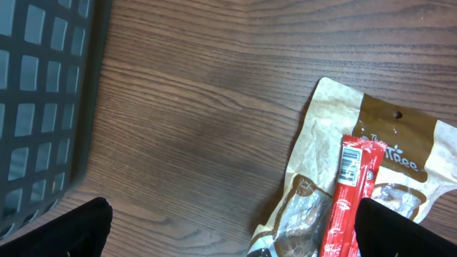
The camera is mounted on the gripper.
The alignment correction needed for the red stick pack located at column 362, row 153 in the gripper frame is 116 mm to the right and 34 mm down.
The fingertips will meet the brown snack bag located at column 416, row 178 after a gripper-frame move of 168 mm to the right, 57 mm down and 94 mm forward.
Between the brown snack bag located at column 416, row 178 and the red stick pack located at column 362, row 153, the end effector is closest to the red stick pack.
